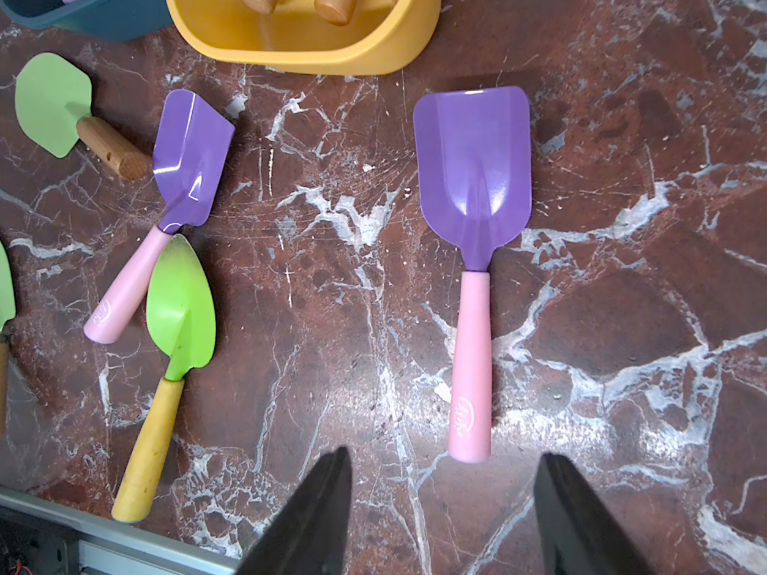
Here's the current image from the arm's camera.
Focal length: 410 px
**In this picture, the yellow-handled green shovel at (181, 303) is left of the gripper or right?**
left

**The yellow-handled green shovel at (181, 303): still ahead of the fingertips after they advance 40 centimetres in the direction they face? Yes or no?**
no

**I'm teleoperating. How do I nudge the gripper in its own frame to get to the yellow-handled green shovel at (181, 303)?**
21.2 centimetres to the left, 10.8 centimetres down, 21.1 centimetres forward

